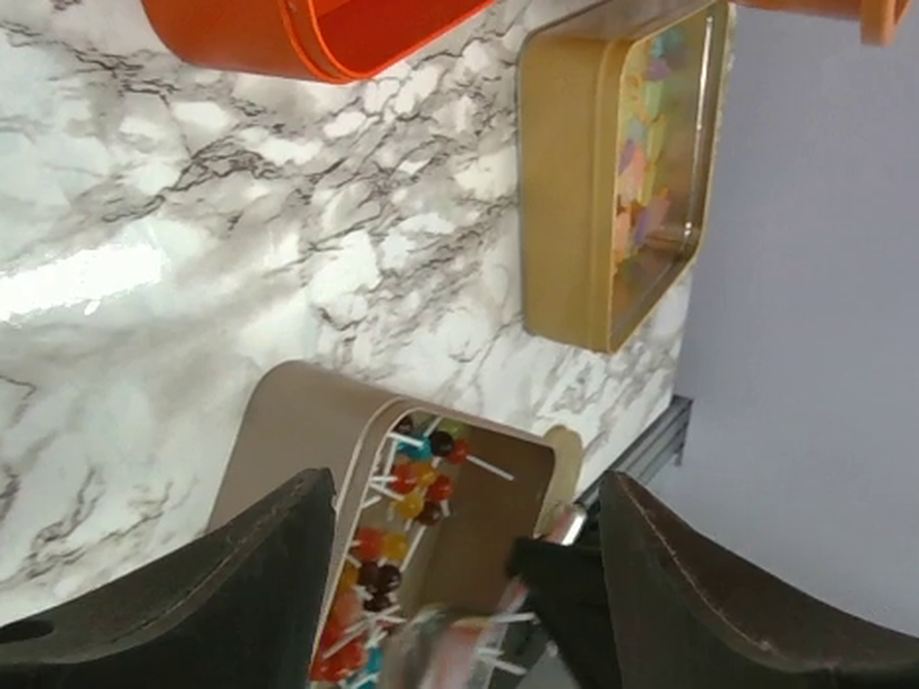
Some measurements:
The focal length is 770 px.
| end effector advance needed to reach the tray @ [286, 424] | 8.7 centimeters |
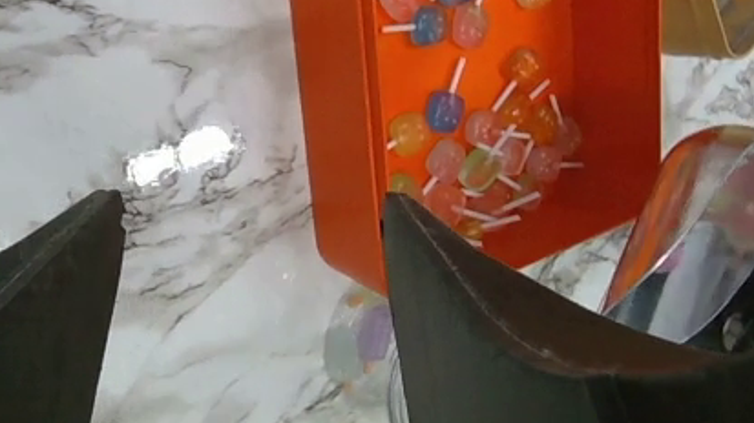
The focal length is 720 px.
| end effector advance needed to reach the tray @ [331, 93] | 12.4 centimeters |
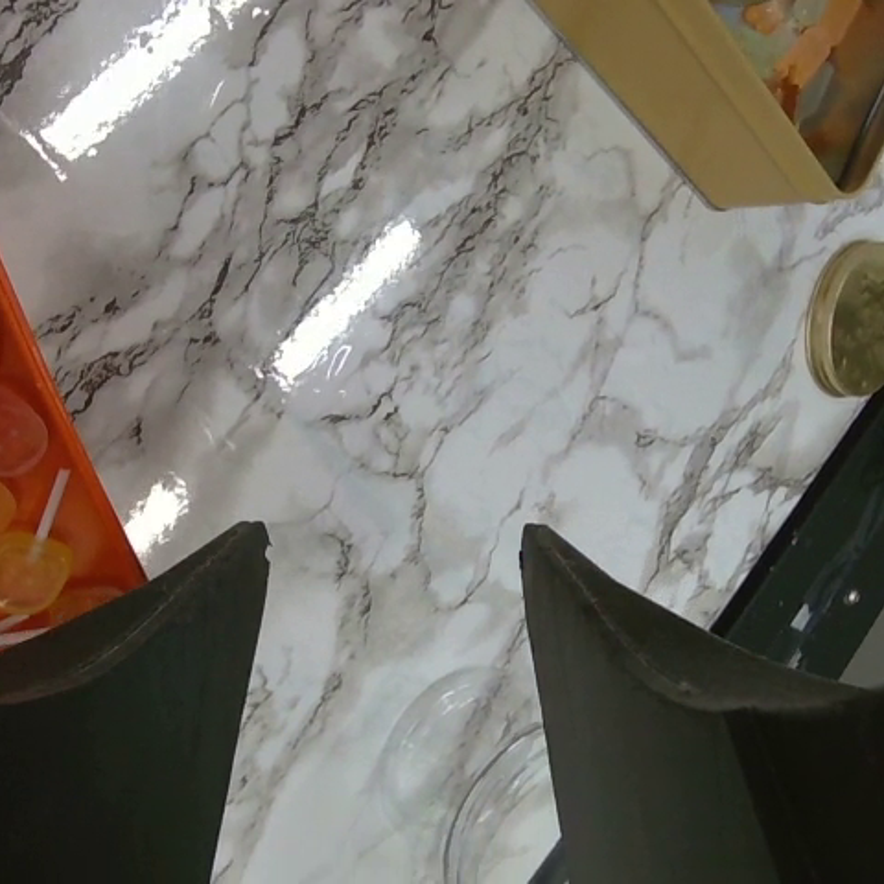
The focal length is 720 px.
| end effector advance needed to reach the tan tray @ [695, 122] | 18.6 centimeters |
